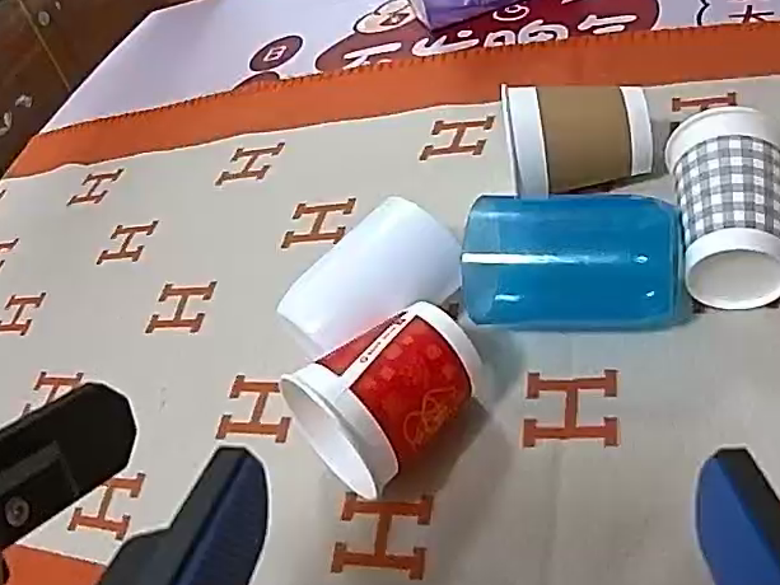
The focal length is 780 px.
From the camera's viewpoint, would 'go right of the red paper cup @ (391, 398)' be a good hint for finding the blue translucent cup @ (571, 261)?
yes

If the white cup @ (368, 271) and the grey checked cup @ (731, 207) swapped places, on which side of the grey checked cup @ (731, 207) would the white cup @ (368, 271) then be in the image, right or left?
right

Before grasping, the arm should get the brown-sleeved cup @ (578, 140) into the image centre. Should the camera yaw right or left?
right

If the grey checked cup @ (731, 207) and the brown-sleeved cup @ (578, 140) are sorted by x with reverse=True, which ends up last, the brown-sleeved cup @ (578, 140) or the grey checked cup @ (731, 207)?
the brown-sleeved cup

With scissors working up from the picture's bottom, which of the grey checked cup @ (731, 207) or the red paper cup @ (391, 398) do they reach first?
the red paper cup

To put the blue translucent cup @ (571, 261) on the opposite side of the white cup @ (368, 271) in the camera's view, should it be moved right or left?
left

